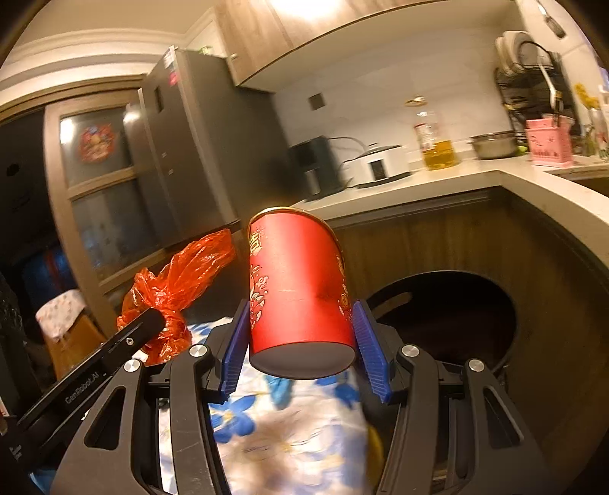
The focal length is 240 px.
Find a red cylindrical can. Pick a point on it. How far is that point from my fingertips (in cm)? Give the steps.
Where the fingertips would meet: at (304, 314), depth ≈ 12.9 cm
Red cylindrical can: at (303, 337), depth ≈ 8.9 cm
Ahead = object depth - fingertip depth = 8.9 - 12.9 = -4.0 cm
Right of the fingertips ≈ -0.1 cm
Down from the fingertips ≈ -0.2 cm
Total distance = √(ahead² + right² + down²) = √((-4.0)² + (-0.1)² + (-0.2)²) = 4.0 cm
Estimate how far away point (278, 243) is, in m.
0.122
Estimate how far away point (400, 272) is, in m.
0.782
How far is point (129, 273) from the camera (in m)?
1.125
